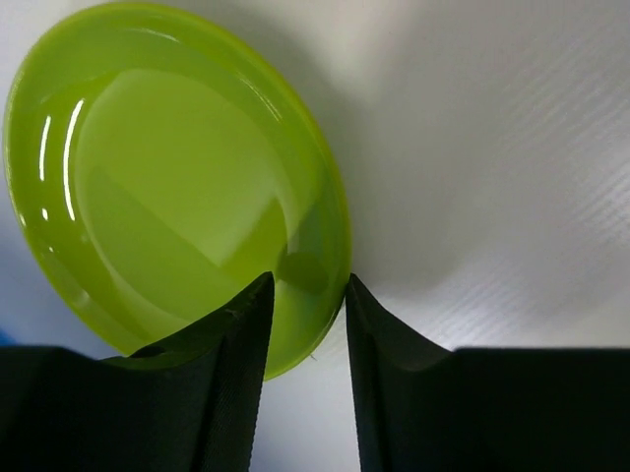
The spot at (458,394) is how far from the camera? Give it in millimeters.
About 35mm
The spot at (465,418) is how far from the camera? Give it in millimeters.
About 33mm
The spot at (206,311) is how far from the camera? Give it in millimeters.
About 174mm
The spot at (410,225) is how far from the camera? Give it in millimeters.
About 136mm
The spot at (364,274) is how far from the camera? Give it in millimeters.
About 148mm
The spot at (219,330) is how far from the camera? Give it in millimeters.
About 90mm
